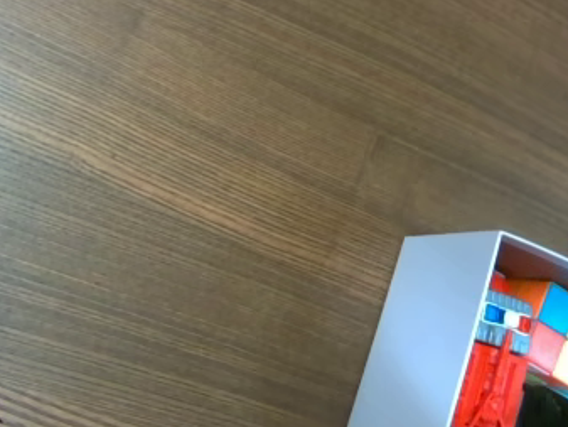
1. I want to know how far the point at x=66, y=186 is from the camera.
Approximately 0.296 meters
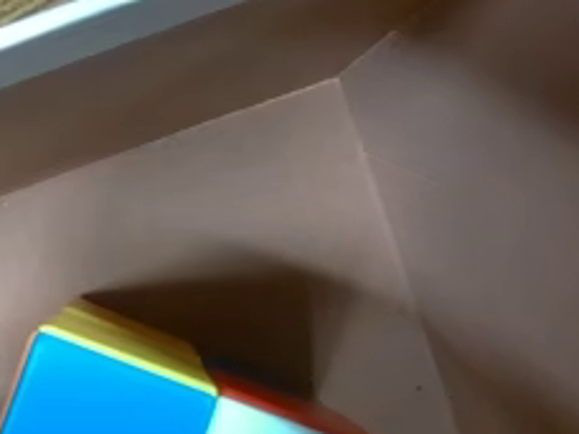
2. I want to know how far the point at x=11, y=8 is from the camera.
Approximately 0.150 meters
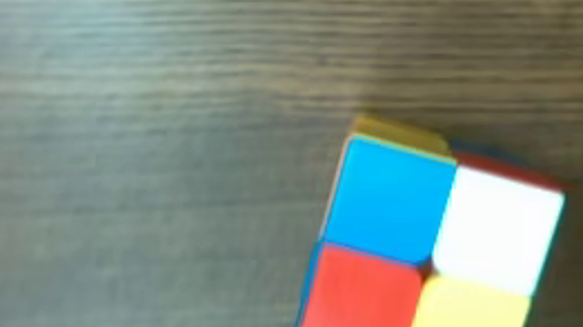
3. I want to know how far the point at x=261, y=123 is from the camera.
Approximately 0.207 meters
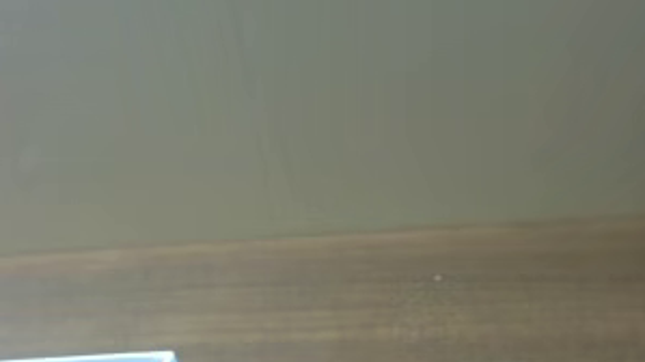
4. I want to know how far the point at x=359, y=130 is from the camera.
Approximately 0.613 meters
